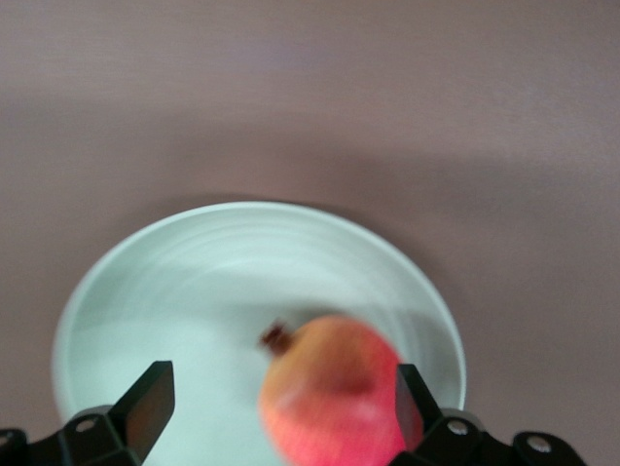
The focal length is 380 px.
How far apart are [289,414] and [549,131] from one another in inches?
7.49

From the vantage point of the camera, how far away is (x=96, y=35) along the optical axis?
186 mm

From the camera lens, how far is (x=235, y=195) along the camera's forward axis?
0.207m

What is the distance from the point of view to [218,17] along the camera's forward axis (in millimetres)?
182

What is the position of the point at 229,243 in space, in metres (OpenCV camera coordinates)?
(-0.044, 0.006, 0.205)

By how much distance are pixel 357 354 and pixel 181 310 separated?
0.357 ft

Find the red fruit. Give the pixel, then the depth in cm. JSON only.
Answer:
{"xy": [335, 399], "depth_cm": 16.6}

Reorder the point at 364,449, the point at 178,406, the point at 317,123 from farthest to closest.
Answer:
the point at 178,406 → the point at 317,123 → the point at 364,449

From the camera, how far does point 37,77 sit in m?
0.192

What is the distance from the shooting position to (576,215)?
20.4 centimetres

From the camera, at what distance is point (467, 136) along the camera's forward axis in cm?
19.4

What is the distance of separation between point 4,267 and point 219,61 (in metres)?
0.178

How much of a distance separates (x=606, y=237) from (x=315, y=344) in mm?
173

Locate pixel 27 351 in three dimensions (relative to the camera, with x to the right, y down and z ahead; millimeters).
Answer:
(-182, 76, 242)

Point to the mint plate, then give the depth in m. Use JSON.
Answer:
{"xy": [174, 282], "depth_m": 0.214}

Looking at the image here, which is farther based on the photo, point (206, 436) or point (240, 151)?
point (206, 436)

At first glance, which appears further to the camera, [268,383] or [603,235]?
[603,235]

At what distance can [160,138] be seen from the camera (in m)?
0.200

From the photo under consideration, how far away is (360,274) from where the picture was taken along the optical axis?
8.18 inches
